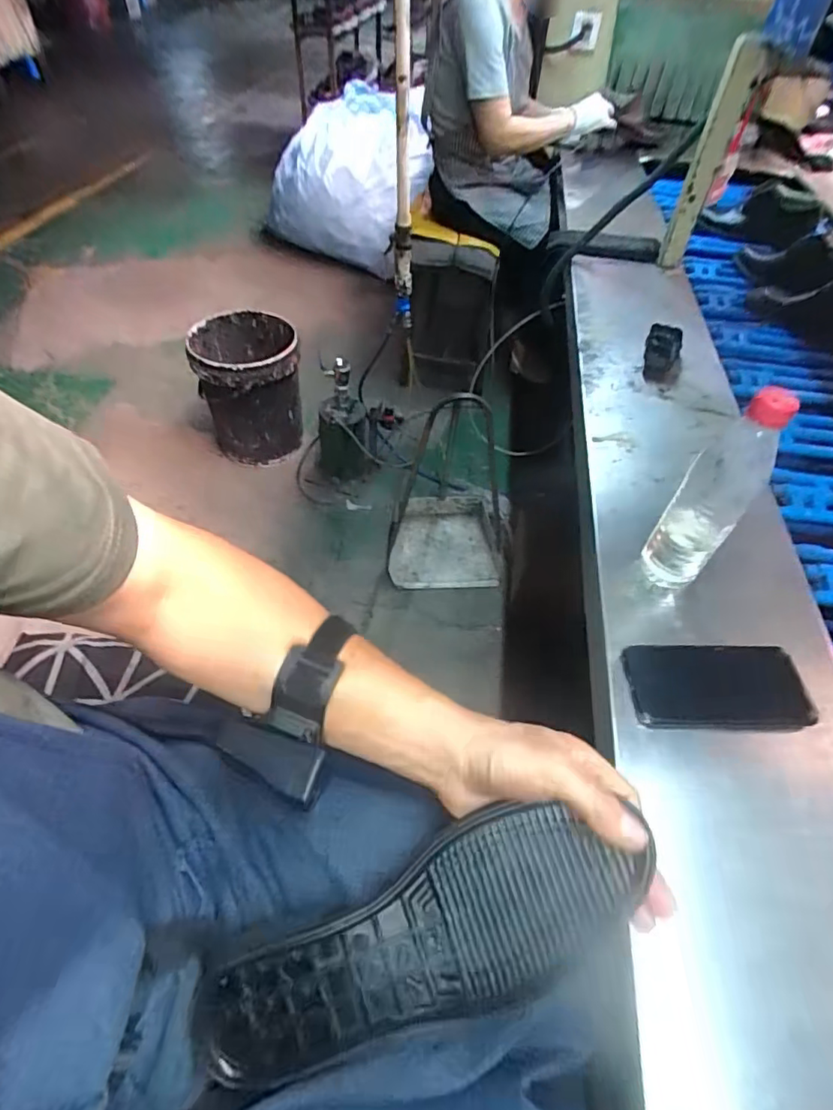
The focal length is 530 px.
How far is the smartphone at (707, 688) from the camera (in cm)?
50.5
